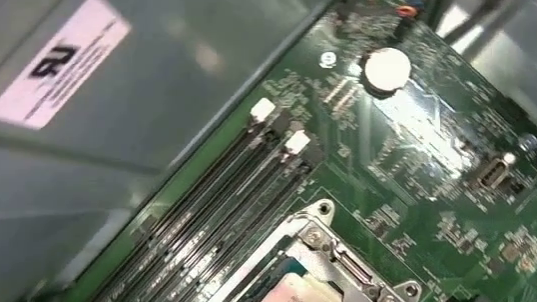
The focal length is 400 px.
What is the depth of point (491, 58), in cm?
19.9
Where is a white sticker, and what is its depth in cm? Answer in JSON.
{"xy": [79, 47], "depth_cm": 7.8}
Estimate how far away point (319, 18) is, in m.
0.19
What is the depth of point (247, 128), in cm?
18.3
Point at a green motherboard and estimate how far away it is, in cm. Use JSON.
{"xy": [403, 164], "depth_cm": 18.6}
